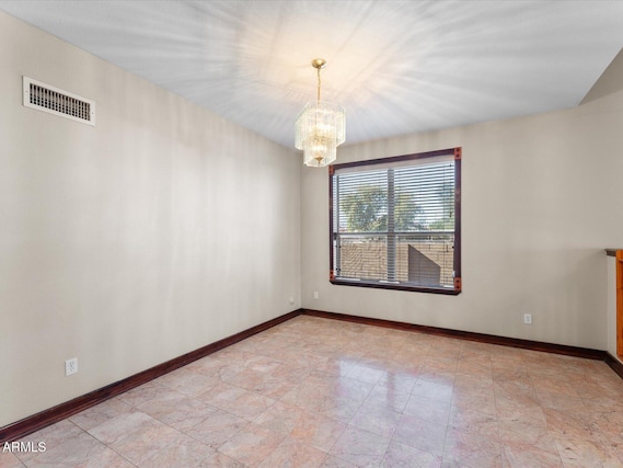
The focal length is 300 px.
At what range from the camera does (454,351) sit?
3.31 meters

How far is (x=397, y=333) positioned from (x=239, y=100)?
344 cm

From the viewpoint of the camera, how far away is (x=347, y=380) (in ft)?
8.71

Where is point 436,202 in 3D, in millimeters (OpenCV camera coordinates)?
(1691, -429, 3948)

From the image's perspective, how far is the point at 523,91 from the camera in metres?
2.81

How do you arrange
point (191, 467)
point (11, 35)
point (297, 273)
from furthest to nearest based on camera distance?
1. point (297, 273)
2. point (11, 35)
3. point (191, 467)

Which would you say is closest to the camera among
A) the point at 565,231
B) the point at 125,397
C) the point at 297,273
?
the point at 125,397

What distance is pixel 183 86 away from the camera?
285 centimetres

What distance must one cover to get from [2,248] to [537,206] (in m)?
4.78

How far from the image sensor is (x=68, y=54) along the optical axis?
226 centimetres

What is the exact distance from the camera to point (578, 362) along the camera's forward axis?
2972mm

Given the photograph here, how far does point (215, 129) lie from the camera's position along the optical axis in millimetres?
3465

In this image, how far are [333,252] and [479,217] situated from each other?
6.87 ft

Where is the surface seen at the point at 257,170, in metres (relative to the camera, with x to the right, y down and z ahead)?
(-0.74, -0.88, 4.11)

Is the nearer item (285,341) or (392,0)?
(392,0)

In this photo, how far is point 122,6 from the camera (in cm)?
186

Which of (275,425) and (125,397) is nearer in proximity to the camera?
(275,425)

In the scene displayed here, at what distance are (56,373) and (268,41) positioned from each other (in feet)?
9.24

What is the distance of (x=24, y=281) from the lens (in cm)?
202

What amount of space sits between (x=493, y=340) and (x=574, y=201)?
1.81 metres

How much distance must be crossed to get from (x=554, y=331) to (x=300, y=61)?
383 centimetres

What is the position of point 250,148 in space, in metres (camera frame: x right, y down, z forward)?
(-0.82, -1.14, 3.98)

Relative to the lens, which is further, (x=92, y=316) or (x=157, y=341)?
(x=157, y=341)
